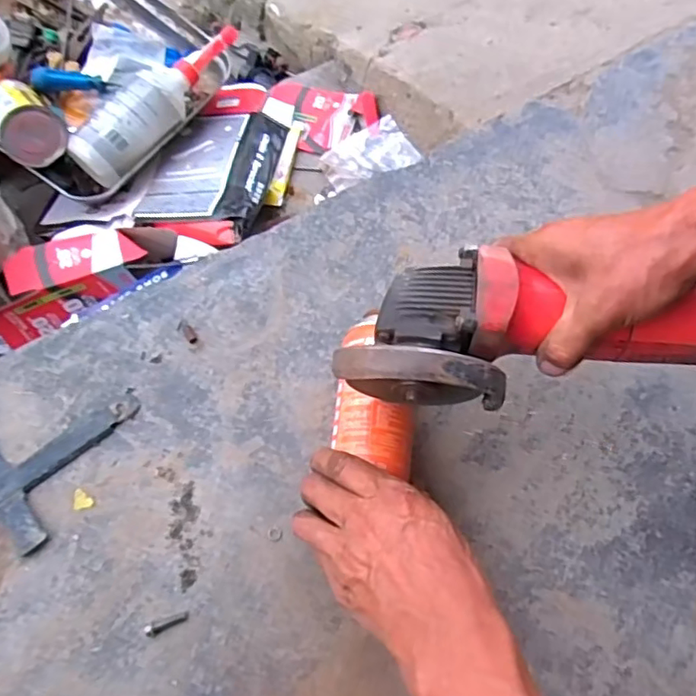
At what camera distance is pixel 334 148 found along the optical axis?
0.762 meters

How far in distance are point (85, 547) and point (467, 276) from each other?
343mm

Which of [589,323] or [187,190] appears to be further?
[187,190]

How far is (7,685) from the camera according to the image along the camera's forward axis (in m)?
0.410

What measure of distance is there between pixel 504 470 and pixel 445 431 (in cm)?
5.5

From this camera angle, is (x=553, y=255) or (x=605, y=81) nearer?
(x=553, y=255)

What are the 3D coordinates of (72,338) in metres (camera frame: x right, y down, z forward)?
(-0.240, -0.008, 0.520)

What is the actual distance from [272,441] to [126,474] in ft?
0.381

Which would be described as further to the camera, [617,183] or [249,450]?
[617,183]

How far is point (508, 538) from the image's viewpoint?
0.448 meters

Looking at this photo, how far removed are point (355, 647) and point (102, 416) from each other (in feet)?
0.866

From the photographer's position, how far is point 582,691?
40.3 cm

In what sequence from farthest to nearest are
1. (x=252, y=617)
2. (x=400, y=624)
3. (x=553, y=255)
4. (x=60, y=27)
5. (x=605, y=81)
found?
(x=60, y=27)
(x=605, y=81)
(x=252, y=617)
(x=553, y=255)
(x=400, y=624)

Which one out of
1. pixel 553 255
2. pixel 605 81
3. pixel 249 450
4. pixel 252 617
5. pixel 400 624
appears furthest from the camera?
pixel 605 81

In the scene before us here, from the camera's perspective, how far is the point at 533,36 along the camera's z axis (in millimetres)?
741

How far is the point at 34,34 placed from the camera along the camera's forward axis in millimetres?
735

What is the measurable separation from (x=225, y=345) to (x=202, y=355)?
0.021 metres

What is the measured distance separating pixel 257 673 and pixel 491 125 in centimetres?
55.2

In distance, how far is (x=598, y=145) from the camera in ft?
2.037

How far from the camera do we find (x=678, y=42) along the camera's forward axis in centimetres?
68.4

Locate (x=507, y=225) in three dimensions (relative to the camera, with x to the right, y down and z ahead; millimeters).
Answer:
(153, -118, 574)

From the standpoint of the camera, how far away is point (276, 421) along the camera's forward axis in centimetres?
49.0

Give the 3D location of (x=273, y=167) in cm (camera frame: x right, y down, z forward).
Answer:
(-9.0, -21.7, 72.1)
